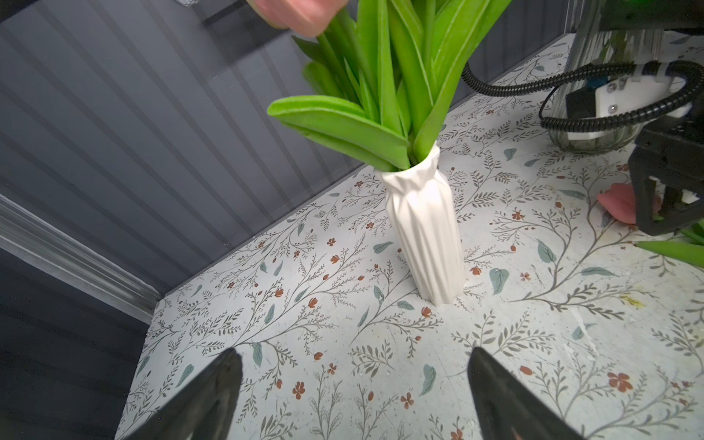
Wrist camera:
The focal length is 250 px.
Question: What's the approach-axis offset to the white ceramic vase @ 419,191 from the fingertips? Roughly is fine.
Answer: ~12 centimeters

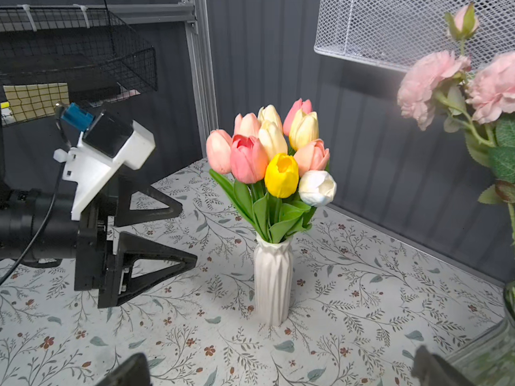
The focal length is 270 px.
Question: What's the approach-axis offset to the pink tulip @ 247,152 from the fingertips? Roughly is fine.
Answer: ~18 centimeters

